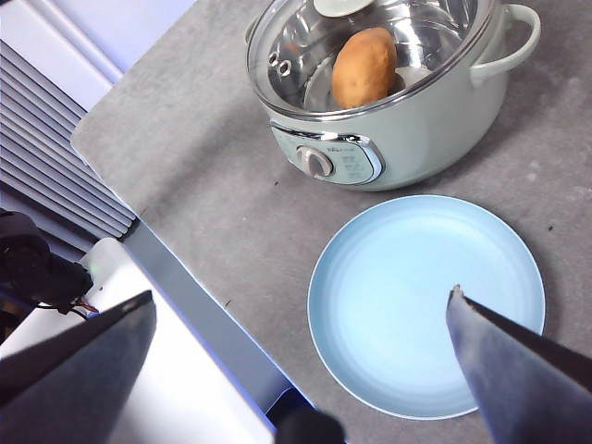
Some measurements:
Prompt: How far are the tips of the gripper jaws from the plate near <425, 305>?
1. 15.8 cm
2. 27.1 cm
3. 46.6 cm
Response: 2. 27.1 cm

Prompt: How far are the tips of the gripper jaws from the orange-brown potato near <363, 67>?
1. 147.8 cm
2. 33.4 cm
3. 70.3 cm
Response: 2. 33.4 cm

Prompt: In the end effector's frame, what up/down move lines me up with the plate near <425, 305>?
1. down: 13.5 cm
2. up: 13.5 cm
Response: 1. down: 13.5 cm

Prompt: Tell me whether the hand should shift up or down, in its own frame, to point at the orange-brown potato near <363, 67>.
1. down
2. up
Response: 2. up

